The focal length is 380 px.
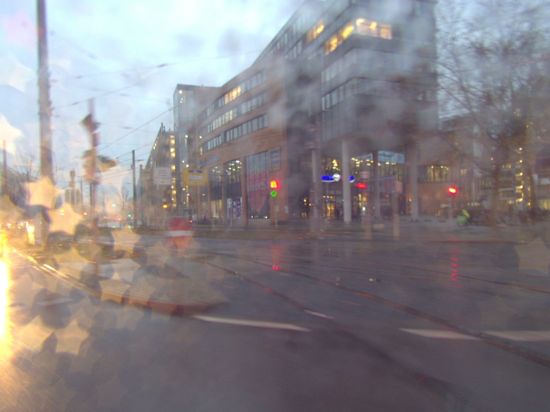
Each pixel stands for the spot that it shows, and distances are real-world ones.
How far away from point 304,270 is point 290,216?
1876 inches

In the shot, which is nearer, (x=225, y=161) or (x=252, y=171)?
(x=252, y=171)

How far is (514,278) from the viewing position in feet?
28.4

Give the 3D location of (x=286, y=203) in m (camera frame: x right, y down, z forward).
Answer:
(1.58, -0.25, 52.03)

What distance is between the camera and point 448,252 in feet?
46.3

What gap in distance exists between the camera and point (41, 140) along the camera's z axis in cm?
1536

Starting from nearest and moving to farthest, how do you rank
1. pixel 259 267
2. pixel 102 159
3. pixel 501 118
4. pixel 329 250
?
pixel 102 159 < pixel 259 267 < pixel 329 250 < pixel 501 118

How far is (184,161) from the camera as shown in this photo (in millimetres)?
6559

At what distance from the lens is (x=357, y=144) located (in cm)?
4803

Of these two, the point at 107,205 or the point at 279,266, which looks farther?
the point at 107,205

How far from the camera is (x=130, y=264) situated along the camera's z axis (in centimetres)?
1262

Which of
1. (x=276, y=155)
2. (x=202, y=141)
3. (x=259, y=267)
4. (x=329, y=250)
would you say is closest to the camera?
(x=259, y=267)

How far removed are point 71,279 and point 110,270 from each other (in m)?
1.57

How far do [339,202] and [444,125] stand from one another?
81.1 feet

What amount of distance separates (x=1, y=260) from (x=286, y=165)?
40359 mm

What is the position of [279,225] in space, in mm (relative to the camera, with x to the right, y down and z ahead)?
(659, 2548, 51219)

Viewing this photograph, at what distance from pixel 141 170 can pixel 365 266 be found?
38.8 meters

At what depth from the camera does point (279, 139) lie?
172 ft

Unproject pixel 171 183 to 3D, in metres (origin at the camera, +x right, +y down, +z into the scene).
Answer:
(-12.72, -2.67, 46.51)

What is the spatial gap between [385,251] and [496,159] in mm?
23611

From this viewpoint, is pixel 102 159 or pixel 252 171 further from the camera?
pixel 252 171

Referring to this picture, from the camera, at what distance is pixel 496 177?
33169 millimetres

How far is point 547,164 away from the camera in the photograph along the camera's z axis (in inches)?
1159
